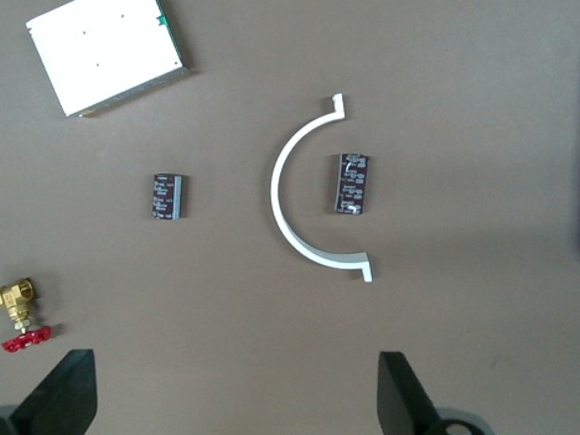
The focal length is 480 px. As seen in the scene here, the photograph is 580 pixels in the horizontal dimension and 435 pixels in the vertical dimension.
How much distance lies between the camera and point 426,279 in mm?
544

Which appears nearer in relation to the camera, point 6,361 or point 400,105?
point 400,105

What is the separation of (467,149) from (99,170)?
1.311 ft

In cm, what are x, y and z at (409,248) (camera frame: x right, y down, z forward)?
(13.1, 3.4, 53.8)

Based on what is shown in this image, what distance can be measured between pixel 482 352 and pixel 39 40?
1.905ft

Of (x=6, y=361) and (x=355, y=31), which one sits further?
(x=6, y=361)

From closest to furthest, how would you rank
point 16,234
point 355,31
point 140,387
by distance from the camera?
point 355,31
point 16,234
point 140,387

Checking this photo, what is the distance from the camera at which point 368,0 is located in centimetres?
48.9

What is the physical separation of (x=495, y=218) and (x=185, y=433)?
1.422 ft

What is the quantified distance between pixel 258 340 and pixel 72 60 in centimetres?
35.9

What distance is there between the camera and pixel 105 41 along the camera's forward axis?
456 millimetres

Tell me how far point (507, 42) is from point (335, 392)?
0.43 meters

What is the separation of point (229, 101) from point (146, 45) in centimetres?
10.1

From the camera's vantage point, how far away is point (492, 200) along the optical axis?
52.9cm

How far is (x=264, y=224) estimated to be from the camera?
0.53 meters

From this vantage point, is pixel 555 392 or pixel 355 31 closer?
pixel 355 31

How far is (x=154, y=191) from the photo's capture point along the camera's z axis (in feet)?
1.63

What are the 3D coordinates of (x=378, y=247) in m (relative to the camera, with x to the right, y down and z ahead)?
(0.097, 0.032, 0.537)

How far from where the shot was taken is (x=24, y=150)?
51.1 centimetres

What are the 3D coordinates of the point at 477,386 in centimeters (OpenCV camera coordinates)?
(21.5, 19.3, 56.8)

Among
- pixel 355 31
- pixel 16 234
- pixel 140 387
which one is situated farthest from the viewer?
pixel 140 387

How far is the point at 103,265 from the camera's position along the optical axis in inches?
21.11

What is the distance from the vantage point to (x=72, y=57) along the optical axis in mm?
459
